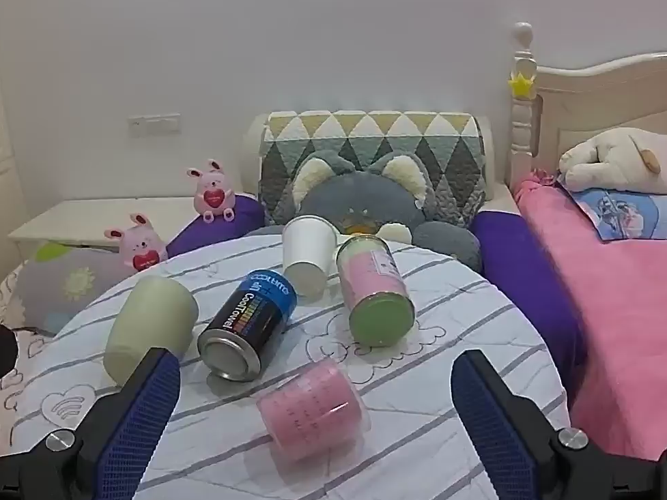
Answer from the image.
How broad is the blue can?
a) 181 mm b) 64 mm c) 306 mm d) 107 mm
b)
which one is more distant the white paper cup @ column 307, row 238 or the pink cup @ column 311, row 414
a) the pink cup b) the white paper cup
b)
